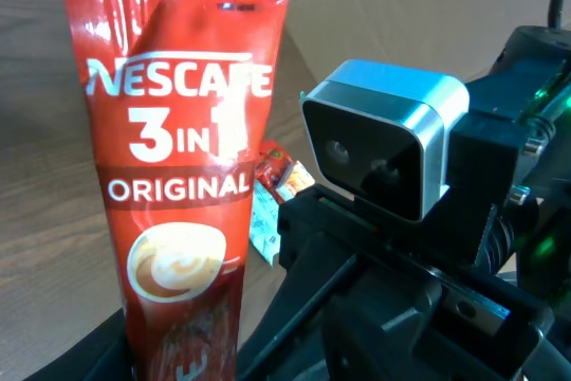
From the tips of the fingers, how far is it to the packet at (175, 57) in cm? 6.9
